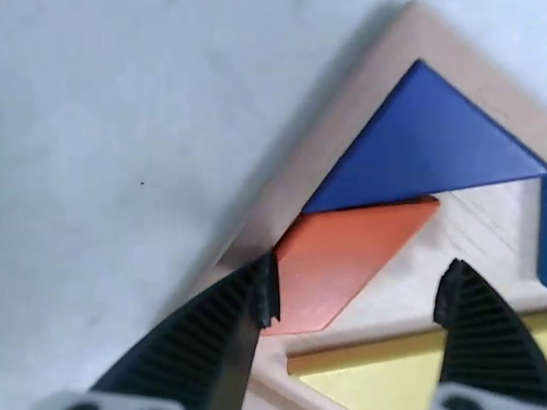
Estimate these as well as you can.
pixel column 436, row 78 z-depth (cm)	11.0
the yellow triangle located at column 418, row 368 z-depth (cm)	13.9
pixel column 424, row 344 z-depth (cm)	13.8
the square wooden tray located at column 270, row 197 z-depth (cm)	12.0
